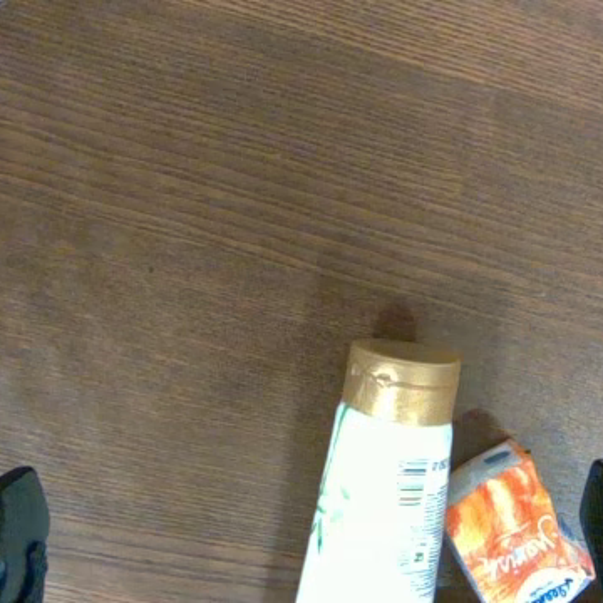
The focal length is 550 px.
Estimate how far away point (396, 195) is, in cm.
25.5
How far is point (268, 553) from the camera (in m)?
0.268
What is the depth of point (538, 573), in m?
0.245
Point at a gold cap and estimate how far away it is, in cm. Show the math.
Pixel: (401, 387)
Edge pixels: (348, 373), (457, 392)
Apparent size = sqrt((457 - 348)^2 + (392 - 373)^2) = 111 px
True size: about 4.5 cm
Depth = focal length * true size / apparent size = 550 * 4.5 / 111 = 22.3 cm
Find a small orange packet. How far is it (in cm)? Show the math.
Pixel: (526, 563)
Edge pixels: (463, 564), (553, 510)
Apparent size = sqrt((553 - 463)^2 + (564 - 510)^2) = 105 px
True size: about 4.8 cm
Depth = focal length * true size / apparent size = 550 * 4.8 / 105 = 25.1 cm
